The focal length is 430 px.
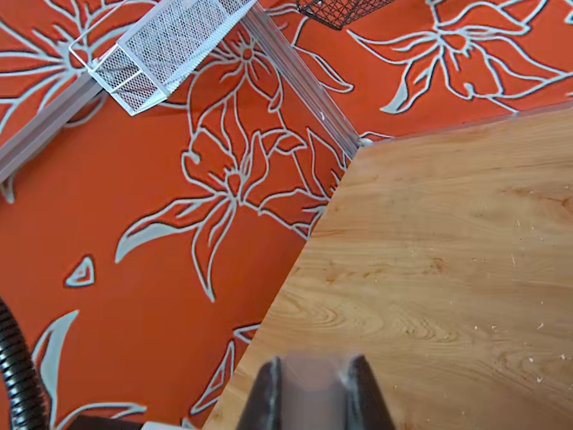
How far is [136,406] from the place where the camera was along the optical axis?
67.9 centimetres

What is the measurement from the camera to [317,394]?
0.09 metres

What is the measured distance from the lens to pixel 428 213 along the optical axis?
0.61 meters

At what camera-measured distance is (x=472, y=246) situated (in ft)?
1.73

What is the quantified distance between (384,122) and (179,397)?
556mm

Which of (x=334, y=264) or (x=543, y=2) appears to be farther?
(x=334, y=264)

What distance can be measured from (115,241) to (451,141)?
53.3 centimetres

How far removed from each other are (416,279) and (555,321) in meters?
0.18

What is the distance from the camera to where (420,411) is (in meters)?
0.46

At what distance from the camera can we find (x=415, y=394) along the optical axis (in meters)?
0.47

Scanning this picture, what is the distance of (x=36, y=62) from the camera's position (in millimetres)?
592

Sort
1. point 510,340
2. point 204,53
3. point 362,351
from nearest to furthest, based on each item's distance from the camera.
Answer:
point 510,340, point 362,351, point 204,53

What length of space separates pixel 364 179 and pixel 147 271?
389 mm

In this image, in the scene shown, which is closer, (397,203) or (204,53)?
(204,53)

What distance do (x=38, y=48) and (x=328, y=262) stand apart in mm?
512

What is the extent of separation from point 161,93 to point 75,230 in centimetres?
21.9

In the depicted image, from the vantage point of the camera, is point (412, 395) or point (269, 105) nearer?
point (412, 395)

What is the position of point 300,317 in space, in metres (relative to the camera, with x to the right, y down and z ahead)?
(0.023, 0.135, 0.675)

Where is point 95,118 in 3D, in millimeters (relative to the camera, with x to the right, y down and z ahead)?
(-275, -136, 635)

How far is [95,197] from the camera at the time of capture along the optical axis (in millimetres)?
639

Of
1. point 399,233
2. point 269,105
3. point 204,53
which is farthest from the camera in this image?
point 269,105

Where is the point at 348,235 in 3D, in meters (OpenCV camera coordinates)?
(0.104, 0.027, 0.718)

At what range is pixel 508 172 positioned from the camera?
0.56 metres
